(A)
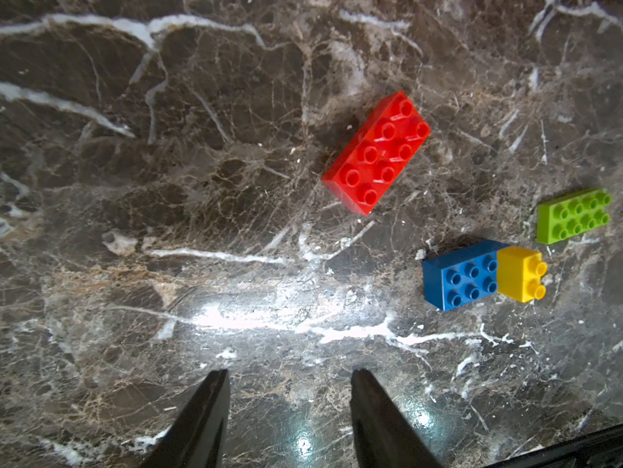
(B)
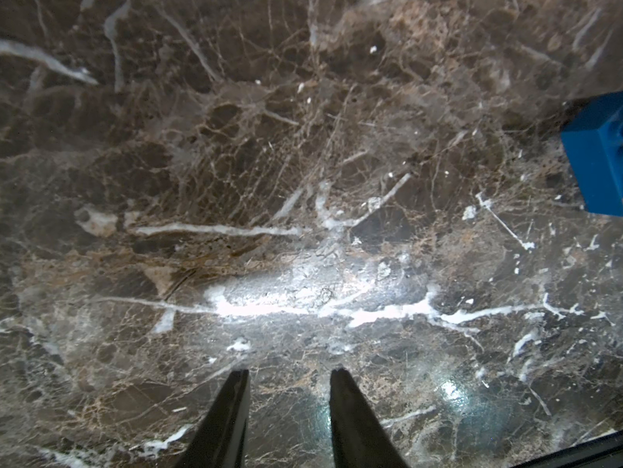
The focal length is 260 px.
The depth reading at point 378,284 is 16.2 cm.
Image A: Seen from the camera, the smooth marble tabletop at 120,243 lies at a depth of 13.7 cm.
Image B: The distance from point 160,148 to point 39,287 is 8.2 cm.
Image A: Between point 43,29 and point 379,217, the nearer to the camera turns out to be point 43,29.
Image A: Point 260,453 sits 19.4 cm from the camera.
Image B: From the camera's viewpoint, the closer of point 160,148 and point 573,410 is point 160,148.
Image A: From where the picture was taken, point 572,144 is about 23.8 cm away.
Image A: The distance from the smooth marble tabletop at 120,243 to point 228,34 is 12.2 cm.
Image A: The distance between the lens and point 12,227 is 11.9 cm.
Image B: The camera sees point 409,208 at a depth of 15.6 cm.
